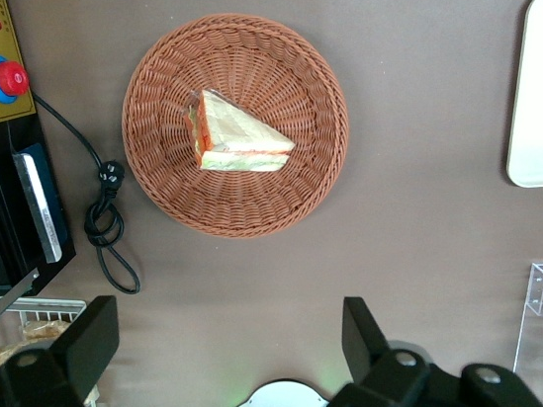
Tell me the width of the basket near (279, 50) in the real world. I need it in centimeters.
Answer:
Maybe 29.2 centimeters.
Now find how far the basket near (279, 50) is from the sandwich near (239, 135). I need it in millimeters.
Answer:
roughly 124 millimeters
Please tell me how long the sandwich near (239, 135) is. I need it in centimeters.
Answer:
Probably 13.7 centimeters.
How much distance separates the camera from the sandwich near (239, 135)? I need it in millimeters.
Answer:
Estimated at 454 millimeters.
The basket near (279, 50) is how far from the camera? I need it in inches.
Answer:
Roughly 19.0 inches from the viewpoint.
